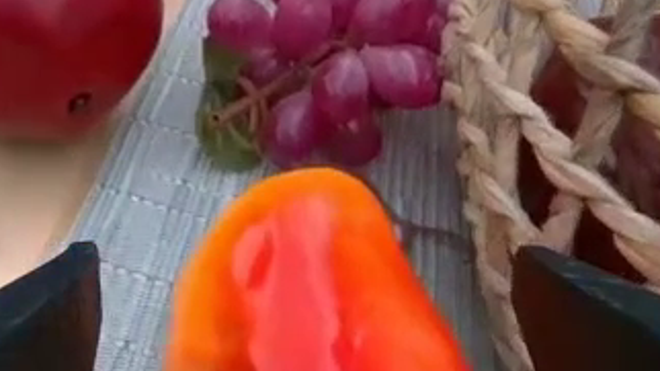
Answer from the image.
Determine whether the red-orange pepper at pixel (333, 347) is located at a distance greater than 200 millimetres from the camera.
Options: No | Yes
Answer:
No
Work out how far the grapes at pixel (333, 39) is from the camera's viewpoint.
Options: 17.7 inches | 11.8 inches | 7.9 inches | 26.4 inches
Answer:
7.9 inches
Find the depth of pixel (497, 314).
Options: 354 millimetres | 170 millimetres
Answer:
170 millimetres
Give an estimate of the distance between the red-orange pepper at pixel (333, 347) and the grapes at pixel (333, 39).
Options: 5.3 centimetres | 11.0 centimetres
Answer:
11.0 centimetres
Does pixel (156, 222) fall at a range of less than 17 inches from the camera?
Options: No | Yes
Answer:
Yes
